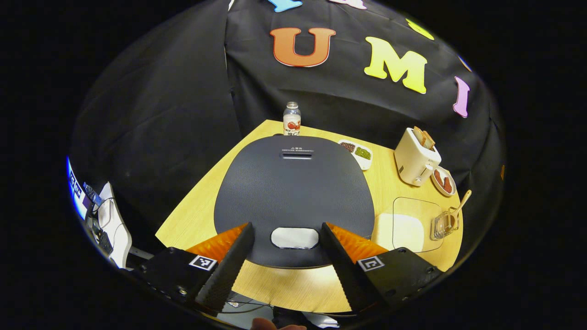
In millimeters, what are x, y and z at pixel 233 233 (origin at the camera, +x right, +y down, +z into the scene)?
(-56, 72, 118)

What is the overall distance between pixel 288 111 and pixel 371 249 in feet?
1.50

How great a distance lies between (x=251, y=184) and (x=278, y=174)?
1.57 inches

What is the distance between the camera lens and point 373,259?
0.06 meters

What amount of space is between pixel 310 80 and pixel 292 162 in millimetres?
559

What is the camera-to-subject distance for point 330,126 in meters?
0.70

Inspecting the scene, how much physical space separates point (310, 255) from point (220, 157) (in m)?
0.90

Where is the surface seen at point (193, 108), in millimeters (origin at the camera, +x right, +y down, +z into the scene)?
(-499, -333, 558)

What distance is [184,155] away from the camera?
666 mm

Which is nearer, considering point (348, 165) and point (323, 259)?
point (323, 259)

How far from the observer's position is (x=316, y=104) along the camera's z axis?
0.64 m

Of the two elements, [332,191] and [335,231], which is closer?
[335,231]

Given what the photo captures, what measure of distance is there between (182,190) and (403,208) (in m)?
1.13

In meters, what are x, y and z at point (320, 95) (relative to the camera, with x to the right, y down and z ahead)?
(0.130, -0.376, 0.601)

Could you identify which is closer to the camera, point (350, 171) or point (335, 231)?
point (335, 231)

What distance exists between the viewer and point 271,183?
195mm

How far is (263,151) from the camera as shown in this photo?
23.9 centimetres

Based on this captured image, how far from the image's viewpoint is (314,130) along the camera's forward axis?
63.6 cm

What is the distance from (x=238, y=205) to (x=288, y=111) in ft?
1.24

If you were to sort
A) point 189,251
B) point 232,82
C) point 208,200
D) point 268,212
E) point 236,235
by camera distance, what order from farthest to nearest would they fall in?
point 232,82 > point 208,200 > point 268,212 > point 236,235 > point 189,251

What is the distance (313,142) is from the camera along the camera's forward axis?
25.5cm

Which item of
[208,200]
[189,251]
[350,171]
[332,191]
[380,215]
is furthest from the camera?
[208,200]

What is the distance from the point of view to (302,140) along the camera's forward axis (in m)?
0.26
